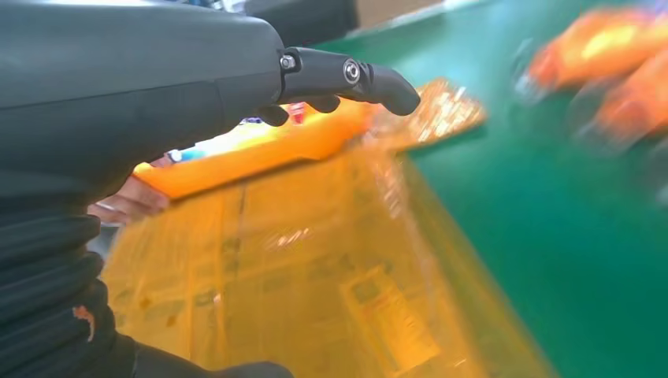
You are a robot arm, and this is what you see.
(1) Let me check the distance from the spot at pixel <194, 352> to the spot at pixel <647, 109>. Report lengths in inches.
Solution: 15.5
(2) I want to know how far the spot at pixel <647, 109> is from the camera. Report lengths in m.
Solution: 0.268
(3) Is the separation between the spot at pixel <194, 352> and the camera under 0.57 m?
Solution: Yes.
